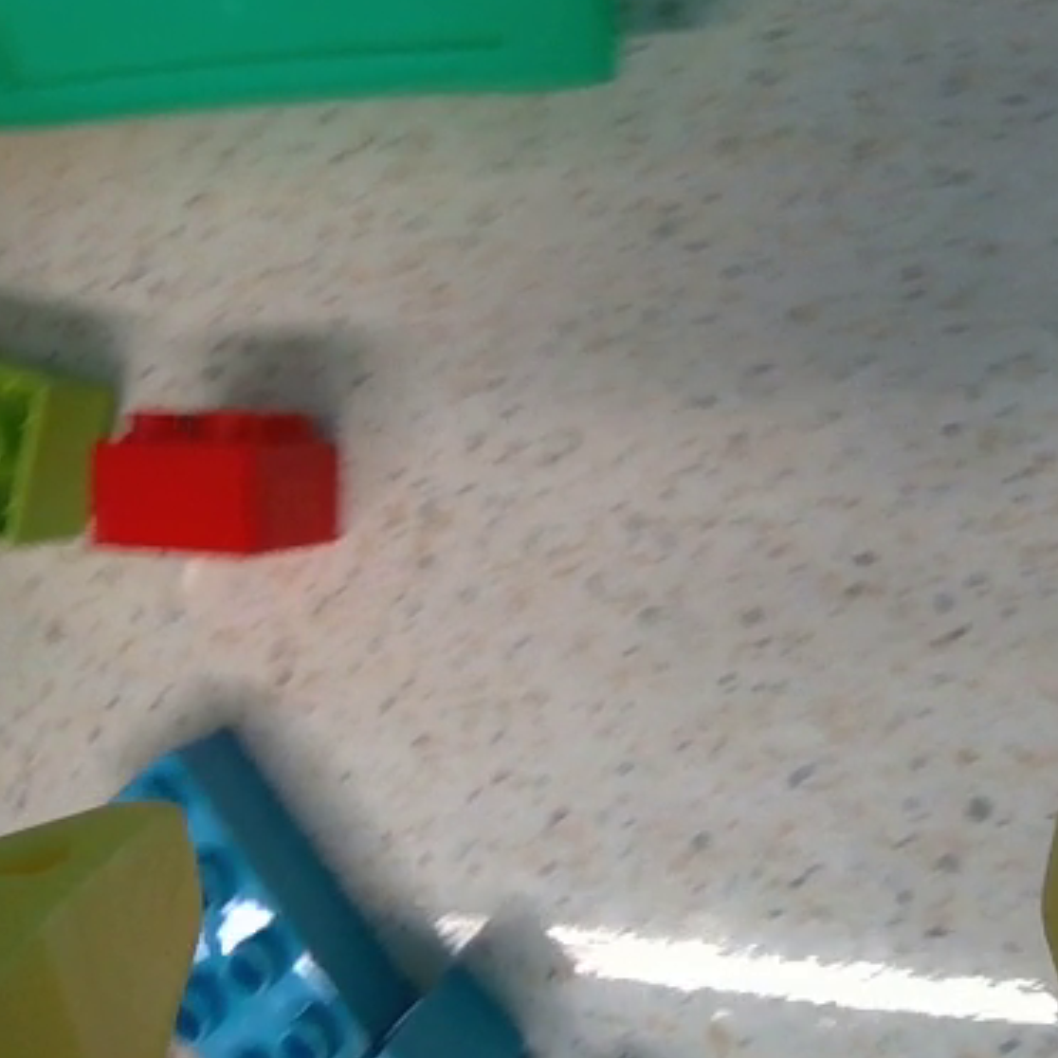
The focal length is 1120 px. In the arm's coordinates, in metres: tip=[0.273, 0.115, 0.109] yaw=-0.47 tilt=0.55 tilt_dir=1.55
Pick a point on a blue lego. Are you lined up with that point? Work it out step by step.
Blue lego: pixel (300, 974)
Spot straight below the gripper: (768, 664)
Error right in the image ≈ -0.080 m
Error up in the image ≈ -0.055 m
Image right, in the arm's axes = (cos(yaw), sin(yaw)) = (cos(-0.47), sin(-0.47)) = (0.892, -0.453)
Image up, in the arm's axes = (-sin(yaw), cos(yaw)) = (0.453, 0.892)
Move = error right × image right + error up × image up = -0.080 × (0.892, -0.453) + (-0.055) × (0.453, 0.892) = (-0.096, -0.013) m
New position = tip + move = (0.273, 0.115) + (-0.096, -0.013) = (0.177, 0.102) m
Length of the move = √((-0.096)² + (-0.013)²) = 0.097 m
Lined up (within 0.02 m)? 0.097 ≥ 0.02, so no
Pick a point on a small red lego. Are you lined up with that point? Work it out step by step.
Small red lego: pixel (214, 482)
Spot straight below the gripper: (768, 664)
Error right in the image ≈ -0.086 m
Error up in the image ≈ 0.032 m
Image right, in the arm's axes = (cos(yaw), sin(yaw)) = (cos(-0.47), sin(-0.47)) = (0.892, -0.453)
Image up, in the arm's axes = (-sin(yaw), cos(yaw)) = (0.453, 0.892)
Move = error right × image right + error up × image up = -0.086 × (0.892, -0.453) + 0.032 × (0.453, 0.892) = (-0.062, 0.068) m
New position = tip + move = (0.273, 0.115) + (-0.062, 0.068) = (0.211, 0.183) m
Length of the move = √((-0.062)² + 0.068²) = 0.092 m
Lined up (within 0.02 m)? 0.092 ≥ 0.02, so no
